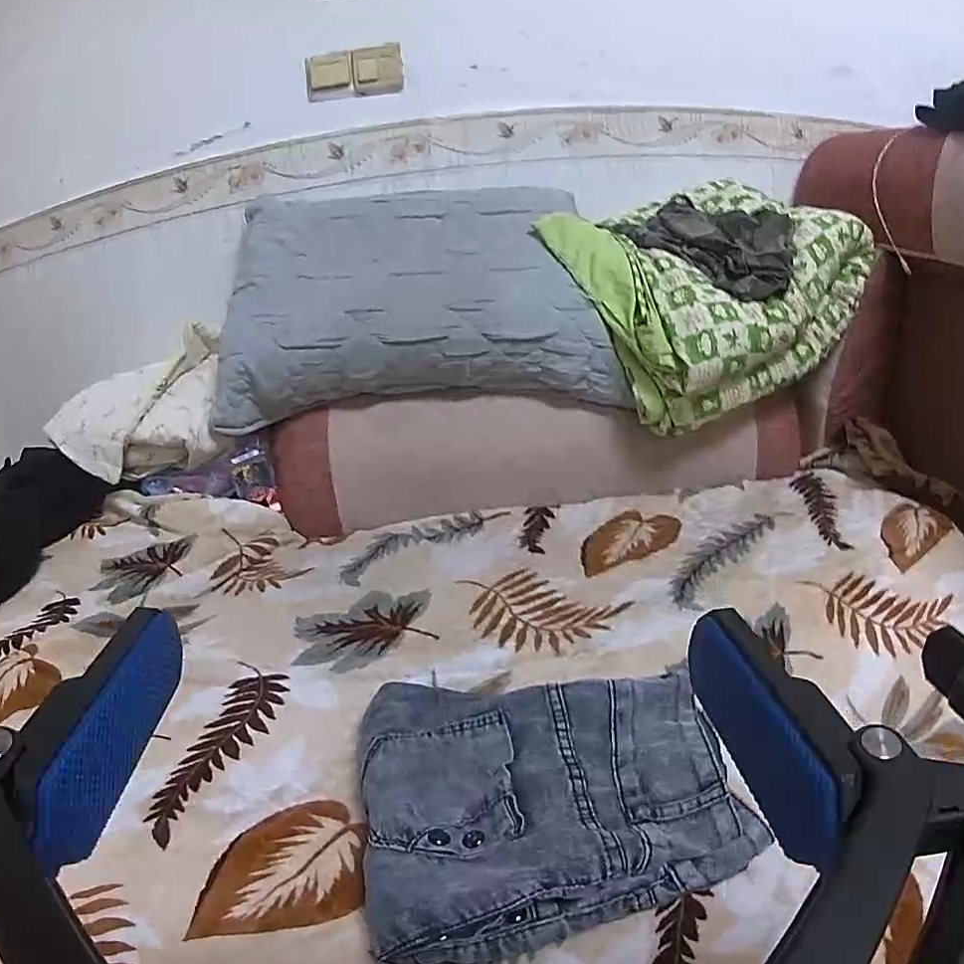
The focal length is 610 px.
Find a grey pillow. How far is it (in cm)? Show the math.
Position in the image: (420, 291)
Edges: (226, 318), (582, 294)
Apparent size = √((582 − 226)² + (318 − 294)²) = 357 px
True size ≈ 51.7 cm
Distance = focal length × true size / apparent size = 610 × 51.7 / 357 = 88.3 cm
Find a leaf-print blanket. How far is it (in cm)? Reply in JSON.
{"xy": [221, 888], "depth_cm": 31.8}
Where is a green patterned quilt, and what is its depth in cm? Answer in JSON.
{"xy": [701, 354], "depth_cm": 70.3}
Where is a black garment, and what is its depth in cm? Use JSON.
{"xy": [745, 251], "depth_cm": 76.3}
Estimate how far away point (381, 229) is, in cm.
91.8
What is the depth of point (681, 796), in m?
0.317
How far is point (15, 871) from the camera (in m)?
0.044
